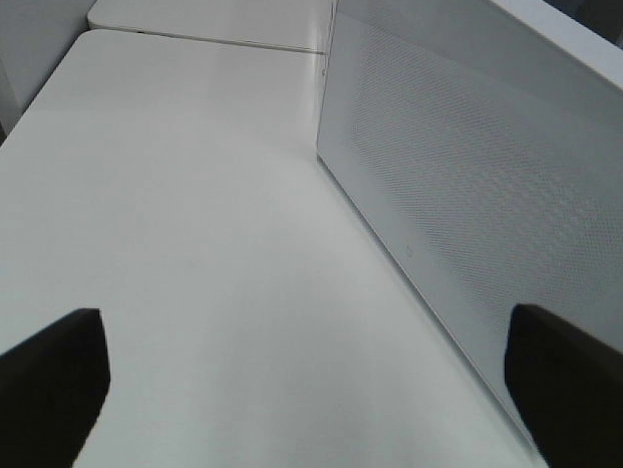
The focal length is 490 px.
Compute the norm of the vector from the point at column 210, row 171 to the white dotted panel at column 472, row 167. 276 mm
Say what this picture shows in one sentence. A bare pale surface with a grey panel covered in small dots standing along its right side, seen between two dark gripper fingers.
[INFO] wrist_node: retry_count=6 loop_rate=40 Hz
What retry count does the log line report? The log line reports a retry count of 6.
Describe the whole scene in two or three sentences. A smooth, empty whitish surface fills most of the view, with a thin seam near its far edge. A grey panel with a fine dotted pattern rises along the right side, with a dark area beyond its top edge. Two black gripper fingers reach in from the lower left and lower right.
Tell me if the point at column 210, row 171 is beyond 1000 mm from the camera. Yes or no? No
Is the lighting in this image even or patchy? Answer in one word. Even
